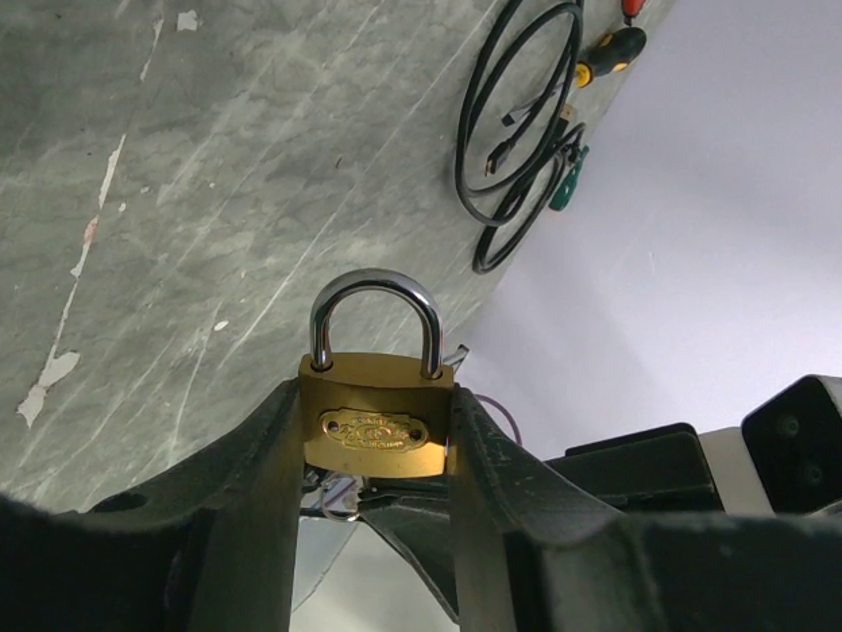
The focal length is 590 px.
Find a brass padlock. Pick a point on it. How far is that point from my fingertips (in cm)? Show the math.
Where the fingertips would meet: at (382, 396), depth ≈ 14.9 cm
Brass padlock: at (373, 395), depth ≈ 13.5 cm
Forward = object depth - fingertip depth = 13.5 - 14.9 = -1.4 cm
Right of the fingertips ≈ -0.2 cm
Down from the fingertips ≈ -0.2 cm
Straight-line distance = √(forward² + right² + down²) = √((-1.4)² + (-0.2)² + (-0.2)²) = 1.4 cm
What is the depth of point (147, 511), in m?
0.07
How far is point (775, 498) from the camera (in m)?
0.21
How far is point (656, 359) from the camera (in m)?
0.73
